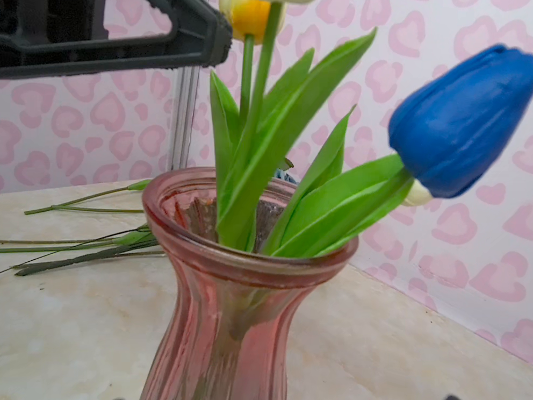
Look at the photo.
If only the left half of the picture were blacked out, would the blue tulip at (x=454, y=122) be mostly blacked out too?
no
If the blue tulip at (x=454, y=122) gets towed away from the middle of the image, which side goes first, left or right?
right
